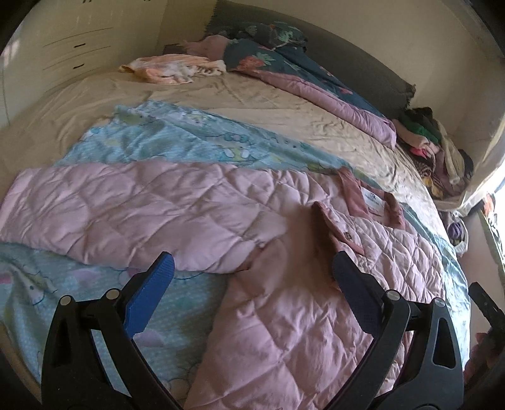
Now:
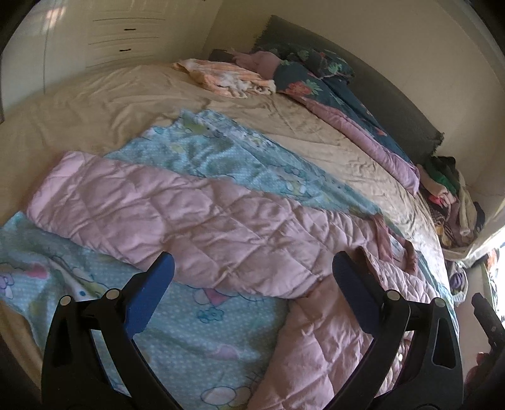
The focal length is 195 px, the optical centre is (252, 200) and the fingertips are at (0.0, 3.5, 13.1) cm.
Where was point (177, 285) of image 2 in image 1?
[104, 269]
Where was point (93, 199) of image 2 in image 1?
[36, 204]
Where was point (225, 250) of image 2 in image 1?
[135, 226]
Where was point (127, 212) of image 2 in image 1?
[58, 208]
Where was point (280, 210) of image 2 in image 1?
[207, 177]
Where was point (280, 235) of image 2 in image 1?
[203, 202]
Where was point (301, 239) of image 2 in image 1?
[232, 203]
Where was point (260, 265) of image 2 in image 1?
[172, 236]
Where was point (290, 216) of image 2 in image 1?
[220, 180]
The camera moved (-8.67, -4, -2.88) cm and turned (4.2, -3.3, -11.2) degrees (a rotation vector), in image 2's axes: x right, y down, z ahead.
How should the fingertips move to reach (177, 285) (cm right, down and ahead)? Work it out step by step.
In image 1: (104, 269)
Lens distortion: too large to triangulate
Estimated depth ~ 19.5 cm
Right of the camera ~ -8.6 cm
Down from the camera ~ 9.7 cm
Offset = (right, down, depth) - fingertips = (-8.6, 9.7, 19.5) - (0.0, 3.5, 13.1) = (-8.6, 6.2, 6.4) cm
Between the fingers? no
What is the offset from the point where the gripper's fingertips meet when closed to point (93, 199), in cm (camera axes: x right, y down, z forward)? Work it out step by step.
In image 1: (36, 204)
Lens distortion: too large to triangulate
Estimated depth ~ 18.8 cm
Right of the camera ~ -20.4 cm
Down from the camera ~ -0.2 cm
Offset = (right, down, depth) - fingertips = (-20.4, -0.2, 18.8) - (0.0, 3.5, 13.1) = (-20.4, -3.7, 5.7) cm
Between the fingers? no
